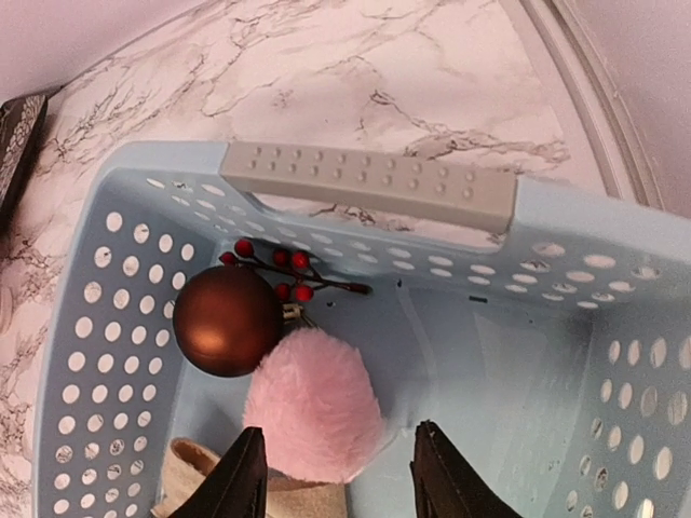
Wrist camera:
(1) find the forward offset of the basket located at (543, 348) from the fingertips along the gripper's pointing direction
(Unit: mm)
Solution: Around 44 millimetres
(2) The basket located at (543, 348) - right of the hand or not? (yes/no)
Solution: Yes
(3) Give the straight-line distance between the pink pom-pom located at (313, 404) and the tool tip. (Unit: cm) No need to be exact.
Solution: Around 2 centimetres
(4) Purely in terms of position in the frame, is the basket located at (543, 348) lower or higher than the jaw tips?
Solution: Higher
